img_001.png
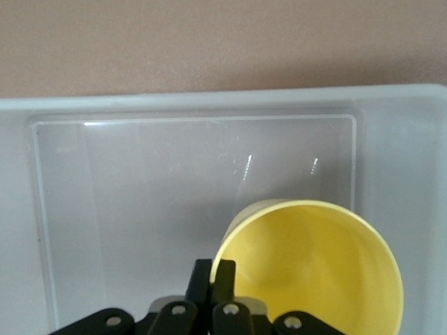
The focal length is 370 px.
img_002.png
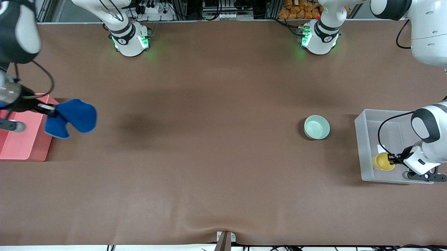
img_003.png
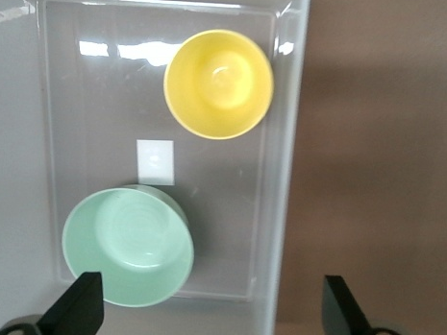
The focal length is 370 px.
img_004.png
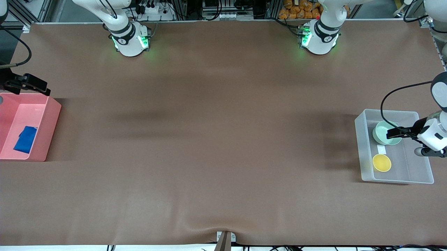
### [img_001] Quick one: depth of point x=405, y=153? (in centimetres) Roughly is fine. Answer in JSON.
{"result_cm": 23}

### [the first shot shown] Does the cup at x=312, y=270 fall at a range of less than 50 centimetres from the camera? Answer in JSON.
{"result": true}

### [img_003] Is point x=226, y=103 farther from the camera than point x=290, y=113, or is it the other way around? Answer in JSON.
{"result": "point x=226, y=103"}

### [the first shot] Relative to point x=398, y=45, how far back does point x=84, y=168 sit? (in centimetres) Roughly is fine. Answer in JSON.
{"result_cm": 4}

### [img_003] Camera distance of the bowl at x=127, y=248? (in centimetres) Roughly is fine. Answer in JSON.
{"result_cm": 40}

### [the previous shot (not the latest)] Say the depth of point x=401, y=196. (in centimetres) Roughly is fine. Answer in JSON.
{"result_cm": 36}

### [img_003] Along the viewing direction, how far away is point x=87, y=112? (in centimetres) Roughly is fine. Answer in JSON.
{"result_cm": 36}

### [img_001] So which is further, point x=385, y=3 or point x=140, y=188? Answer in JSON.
{"result": "point x=140, y=188"}

